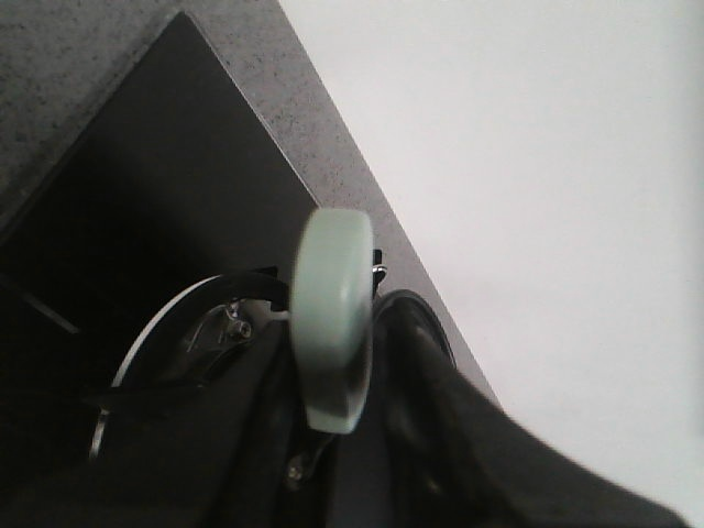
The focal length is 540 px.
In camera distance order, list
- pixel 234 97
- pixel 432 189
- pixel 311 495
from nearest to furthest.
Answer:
pixel 311 495
pixel 234 97
pixel 432 189

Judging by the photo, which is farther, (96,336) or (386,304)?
(386,304)

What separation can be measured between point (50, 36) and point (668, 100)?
1.177 ft

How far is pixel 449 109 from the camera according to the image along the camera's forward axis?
1.310 ft

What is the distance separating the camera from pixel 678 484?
889mm

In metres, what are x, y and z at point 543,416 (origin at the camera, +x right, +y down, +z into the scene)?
(0.272, 0.252, 0.773)

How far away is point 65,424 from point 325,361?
0.13m

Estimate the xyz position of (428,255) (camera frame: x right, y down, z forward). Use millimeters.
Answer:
(76, 16, 539)

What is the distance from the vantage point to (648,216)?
1.454 feet

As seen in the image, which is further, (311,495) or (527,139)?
(527,139)

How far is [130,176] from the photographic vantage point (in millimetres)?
225

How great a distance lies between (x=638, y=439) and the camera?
2.546 feet

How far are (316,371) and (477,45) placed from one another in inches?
12.07

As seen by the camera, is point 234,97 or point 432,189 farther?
point 432,189

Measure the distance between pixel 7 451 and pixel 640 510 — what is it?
178mm

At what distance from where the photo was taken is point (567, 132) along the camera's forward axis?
39.5 cm

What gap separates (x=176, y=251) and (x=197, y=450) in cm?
18.4

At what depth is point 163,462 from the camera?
0.212 ft

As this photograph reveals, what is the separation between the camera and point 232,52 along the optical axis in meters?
0.31

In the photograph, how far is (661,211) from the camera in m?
0.44

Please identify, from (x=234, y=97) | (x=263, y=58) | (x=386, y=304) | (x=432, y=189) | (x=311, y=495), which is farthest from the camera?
(x=432, y=189)

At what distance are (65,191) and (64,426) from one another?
0.268 ft

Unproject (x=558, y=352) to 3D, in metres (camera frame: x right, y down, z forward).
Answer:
(0.239, 0.131, 0.631)
